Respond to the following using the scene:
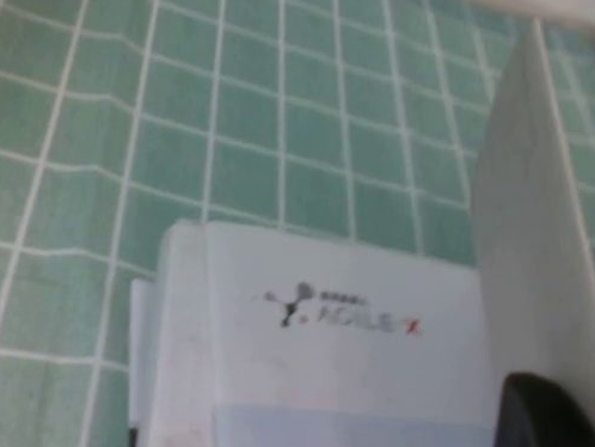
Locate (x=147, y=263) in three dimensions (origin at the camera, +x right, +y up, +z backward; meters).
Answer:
(-0.057, -0.015, -0.272)

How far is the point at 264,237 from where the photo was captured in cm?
26.3

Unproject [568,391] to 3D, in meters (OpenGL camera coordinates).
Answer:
(0.039, -0.024, -0.108)

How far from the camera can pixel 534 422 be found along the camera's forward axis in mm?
97

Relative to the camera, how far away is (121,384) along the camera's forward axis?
0.236m

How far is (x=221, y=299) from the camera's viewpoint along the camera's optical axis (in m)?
0.239

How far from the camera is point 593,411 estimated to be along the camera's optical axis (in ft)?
0.328

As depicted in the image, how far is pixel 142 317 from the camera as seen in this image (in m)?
0.245

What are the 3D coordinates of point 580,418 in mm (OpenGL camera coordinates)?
(37, -26, -98)

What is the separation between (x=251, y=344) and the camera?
232 millimetres

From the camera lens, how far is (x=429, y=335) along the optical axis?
26.6 centimetres

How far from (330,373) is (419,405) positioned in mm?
32

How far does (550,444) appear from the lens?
3.59 inches
